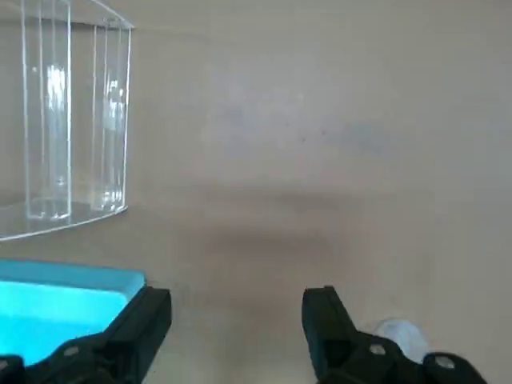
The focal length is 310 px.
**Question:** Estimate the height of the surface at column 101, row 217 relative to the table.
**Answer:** about 25 millimetres

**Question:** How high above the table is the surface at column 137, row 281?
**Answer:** about 26 millimetres

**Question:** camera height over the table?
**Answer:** about 550 millimetres

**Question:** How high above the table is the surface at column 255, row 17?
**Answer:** about 0 millimetres

